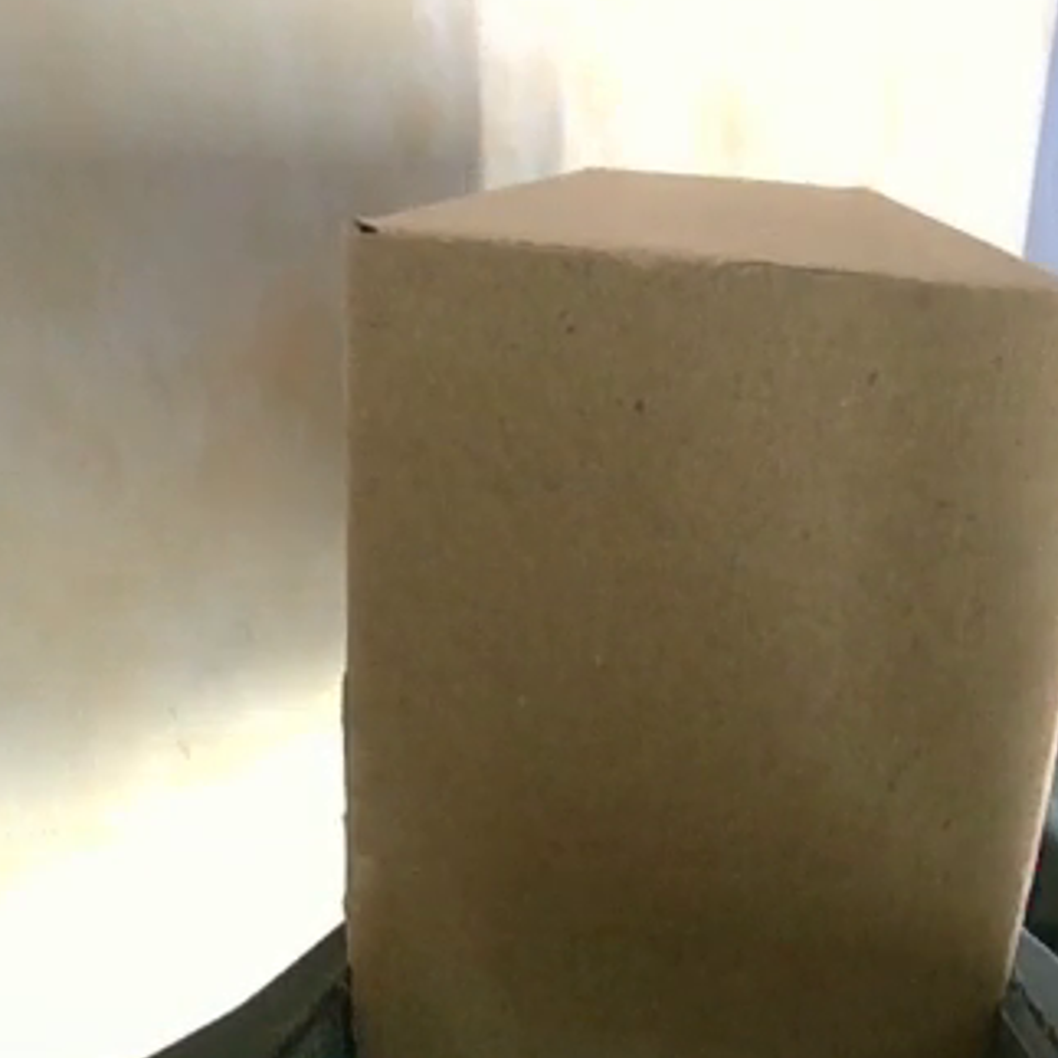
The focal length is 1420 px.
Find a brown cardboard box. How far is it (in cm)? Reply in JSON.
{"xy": [738, 407], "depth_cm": 9.0}
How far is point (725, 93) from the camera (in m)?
0.35
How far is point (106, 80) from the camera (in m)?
0.18
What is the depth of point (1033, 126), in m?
0.65
